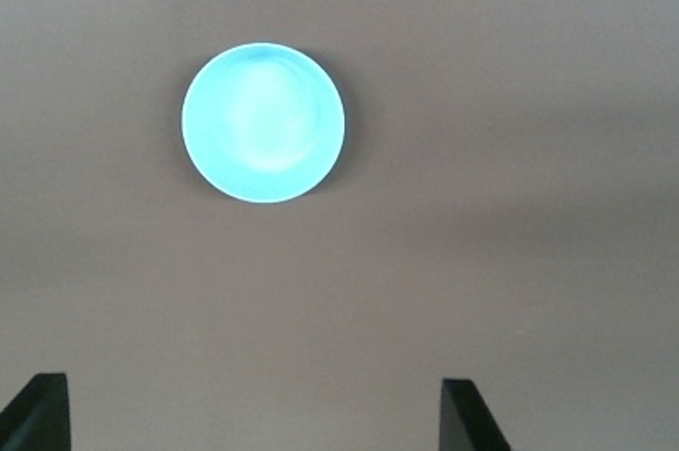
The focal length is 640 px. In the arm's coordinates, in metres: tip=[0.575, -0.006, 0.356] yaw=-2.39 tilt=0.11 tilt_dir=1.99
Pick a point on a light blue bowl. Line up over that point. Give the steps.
Light blue bowl: pixel (264, 125)
Going straight down, the gripper lands at: (300, 134)
Error right in the picture ≈ -0.029 m
Error up in the picture ≈ 0.006 m
Picture right, in the arm's axes = (cos(yaw), sin(yaw)) = (cos(-2.39), sin(-2.39)) = (-0.731, -0.683)
Picture up, in the arm's axes = (-sin(yaw), cos(yaw)) = (0.683, -0.731)
Move = error right · picture right + error up · picture up = -0.029 · (-0.731, -0.683) + 0.006 · (0.683, -0.731) = (0.025, 0.015) m
Target = tip + move = (0.575, -0.006) + (0.025, 0.015) = (0.600, 0.009) m
Distance to move = √(0.025² + 0.015²) = 0.029 m
Already lined up (within 0.02 m)? 0.029 ≥ 0.02, so no
